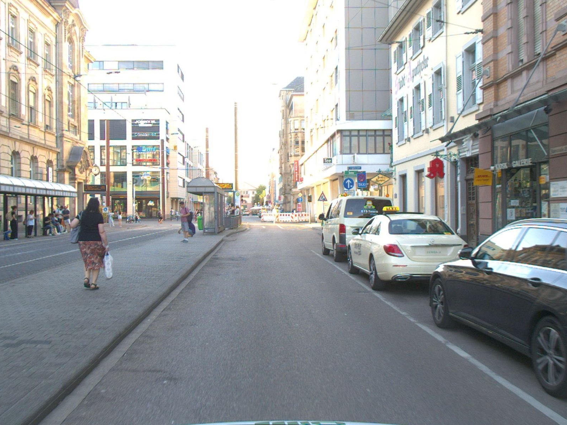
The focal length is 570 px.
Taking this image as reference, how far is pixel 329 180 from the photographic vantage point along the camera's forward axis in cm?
5455

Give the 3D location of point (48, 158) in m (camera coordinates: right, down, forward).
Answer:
(-19.07, -4.17, 45.97)

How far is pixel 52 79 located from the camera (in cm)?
4706

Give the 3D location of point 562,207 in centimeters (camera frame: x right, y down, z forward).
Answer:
(651, -12, 1352)

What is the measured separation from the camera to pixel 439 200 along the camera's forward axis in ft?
78.9

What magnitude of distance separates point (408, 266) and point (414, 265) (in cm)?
12

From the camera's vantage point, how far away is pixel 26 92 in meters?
41.9

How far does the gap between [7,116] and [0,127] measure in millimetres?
1563

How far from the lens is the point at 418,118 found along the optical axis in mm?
26332

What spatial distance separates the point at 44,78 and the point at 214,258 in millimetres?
33826

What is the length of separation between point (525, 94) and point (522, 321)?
1126 cm

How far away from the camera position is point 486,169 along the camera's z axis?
17280 mm

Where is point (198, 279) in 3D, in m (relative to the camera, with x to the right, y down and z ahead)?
(-1.92, 1.44, 12.86)

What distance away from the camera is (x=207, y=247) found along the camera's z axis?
2171 centimetres

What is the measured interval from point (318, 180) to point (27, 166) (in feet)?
91.3

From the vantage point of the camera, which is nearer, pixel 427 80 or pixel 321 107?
pixel 427 80

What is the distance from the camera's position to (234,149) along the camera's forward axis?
208ft

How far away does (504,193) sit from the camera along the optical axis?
54.8 ft

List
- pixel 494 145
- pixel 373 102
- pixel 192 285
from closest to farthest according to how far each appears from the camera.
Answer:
pixel 192 285 < pixel 494 145 < pixel 373 102

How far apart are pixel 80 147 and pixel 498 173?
4207cm

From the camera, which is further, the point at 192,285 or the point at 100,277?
the point at 192,285

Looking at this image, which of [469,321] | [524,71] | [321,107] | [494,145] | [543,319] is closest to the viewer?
[543,319]

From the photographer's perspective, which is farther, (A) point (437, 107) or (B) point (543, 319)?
(A) point (437, 107)
